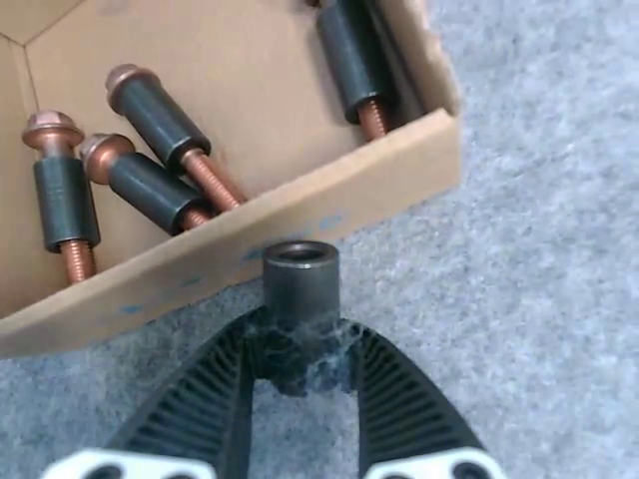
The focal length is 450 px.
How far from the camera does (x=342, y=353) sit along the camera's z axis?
110 mm

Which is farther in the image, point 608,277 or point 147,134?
point 147,134

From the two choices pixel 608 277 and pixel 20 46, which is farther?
pixel 20 46

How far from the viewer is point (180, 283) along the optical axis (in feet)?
0.431

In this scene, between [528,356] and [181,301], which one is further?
[181,301]

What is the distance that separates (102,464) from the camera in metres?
0.071

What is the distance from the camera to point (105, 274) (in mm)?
112

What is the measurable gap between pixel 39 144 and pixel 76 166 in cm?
1.6

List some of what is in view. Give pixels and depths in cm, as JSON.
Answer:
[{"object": "dark sleeve", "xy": [301, 271], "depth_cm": 10.3}, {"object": "cardboard box", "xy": [329, 205], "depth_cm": 11.0}]

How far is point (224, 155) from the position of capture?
16.5 cm

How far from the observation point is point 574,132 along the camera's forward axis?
0.131m

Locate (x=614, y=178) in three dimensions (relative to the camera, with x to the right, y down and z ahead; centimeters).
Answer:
(7.9, -1.7, 12.7)

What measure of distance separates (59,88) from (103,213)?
0.064 meters

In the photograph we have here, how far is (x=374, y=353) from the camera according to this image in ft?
0.366

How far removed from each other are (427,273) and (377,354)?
3.8cm

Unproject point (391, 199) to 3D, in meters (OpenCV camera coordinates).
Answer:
(0.017, -0.012, 0.125)

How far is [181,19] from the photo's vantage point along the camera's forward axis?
0.180 meters

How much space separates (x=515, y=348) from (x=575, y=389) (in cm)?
1.8
